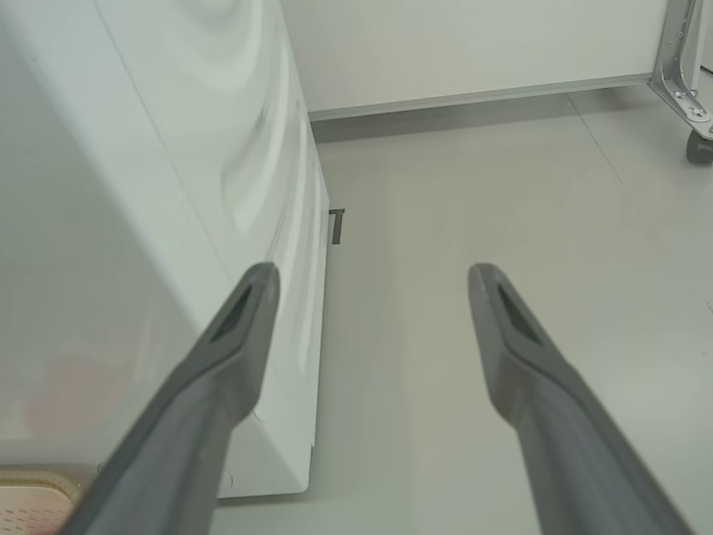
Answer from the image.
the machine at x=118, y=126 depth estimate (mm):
201
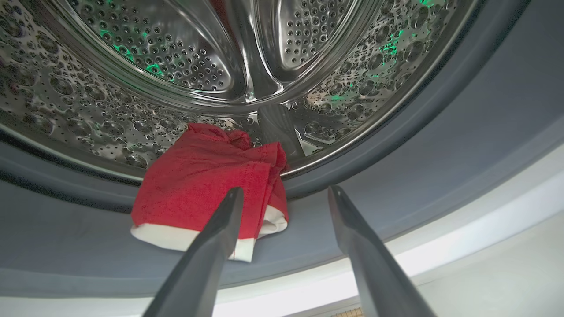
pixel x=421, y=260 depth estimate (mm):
155
